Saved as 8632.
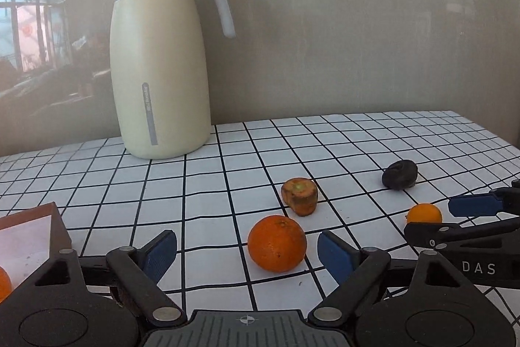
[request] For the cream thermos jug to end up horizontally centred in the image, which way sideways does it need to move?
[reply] right
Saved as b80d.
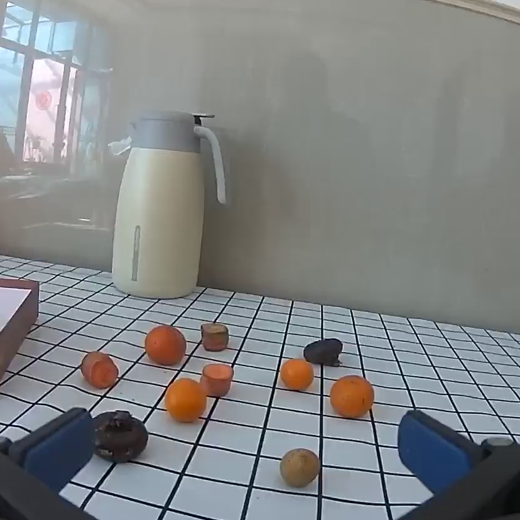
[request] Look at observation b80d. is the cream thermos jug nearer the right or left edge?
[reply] left
